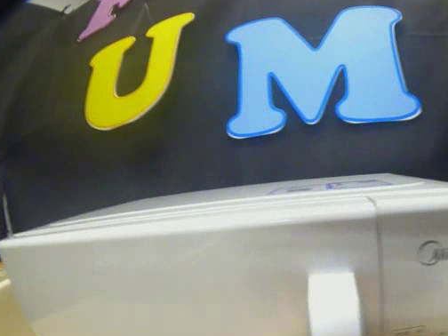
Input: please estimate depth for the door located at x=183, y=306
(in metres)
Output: 0.126 metres
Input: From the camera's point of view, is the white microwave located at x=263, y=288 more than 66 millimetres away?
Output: yes
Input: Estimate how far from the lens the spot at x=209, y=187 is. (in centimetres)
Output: 52.2 centimetres
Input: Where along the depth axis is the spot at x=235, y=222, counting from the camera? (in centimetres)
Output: 12.0 centimetres
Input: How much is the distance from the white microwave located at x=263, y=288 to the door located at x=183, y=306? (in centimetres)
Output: 4.3 centimetres
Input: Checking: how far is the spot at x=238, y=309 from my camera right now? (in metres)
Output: 0.117 metres
